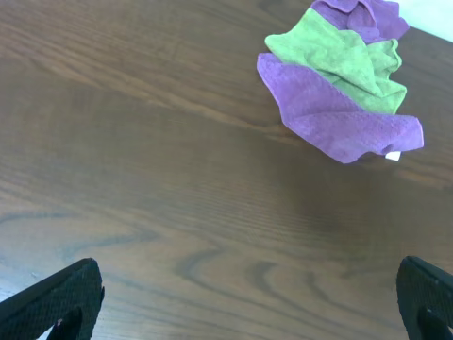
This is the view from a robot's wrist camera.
- fingertip plane to the cloth at (348, 131): 35 centimetres
- the cloth at (348, 131) side relative to gripper (left/right): right
